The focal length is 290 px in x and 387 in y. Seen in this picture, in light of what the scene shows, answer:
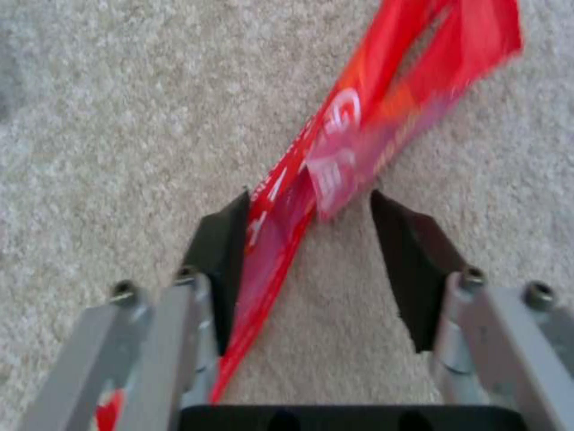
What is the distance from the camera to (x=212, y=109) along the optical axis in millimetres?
146

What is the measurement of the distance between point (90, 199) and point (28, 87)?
0.069 meters

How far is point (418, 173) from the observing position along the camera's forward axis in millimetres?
138

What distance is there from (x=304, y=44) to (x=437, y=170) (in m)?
0.083

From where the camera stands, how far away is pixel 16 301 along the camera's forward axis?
0.135 meters

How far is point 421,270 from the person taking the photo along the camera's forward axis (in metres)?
0.086

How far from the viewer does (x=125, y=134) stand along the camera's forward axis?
147mm

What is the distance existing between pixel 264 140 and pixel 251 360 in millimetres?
79

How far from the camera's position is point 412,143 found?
142mm

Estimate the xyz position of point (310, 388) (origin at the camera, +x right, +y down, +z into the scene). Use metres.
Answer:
(0.010, 0.059, 0.128)

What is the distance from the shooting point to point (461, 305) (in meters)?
0.075

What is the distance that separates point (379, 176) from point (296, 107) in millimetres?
49

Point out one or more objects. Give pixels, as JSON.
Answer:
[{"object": "red wrapper", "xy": [335, 161]}]

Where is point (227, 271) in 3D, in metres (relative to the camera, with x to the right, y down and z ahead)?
(-0.019, 0.013, 0.087)

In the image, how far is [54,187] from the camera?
14.5 centimetres
